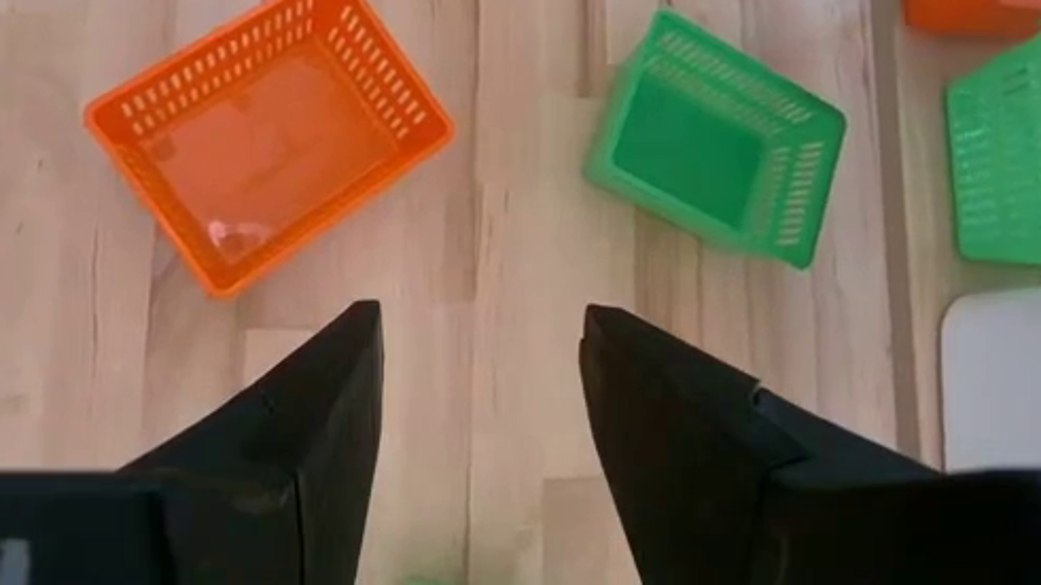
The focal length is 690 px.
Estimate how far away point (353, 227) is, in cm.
40.2
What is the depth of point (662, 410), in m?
0.079
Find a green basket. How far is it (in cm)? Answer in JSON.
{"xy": [715, 149], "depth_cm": 47.9}
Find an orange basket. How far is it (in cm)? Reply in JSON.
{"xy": [276, 121], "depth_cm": 39.8}
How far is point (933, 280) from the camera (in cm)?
32.4
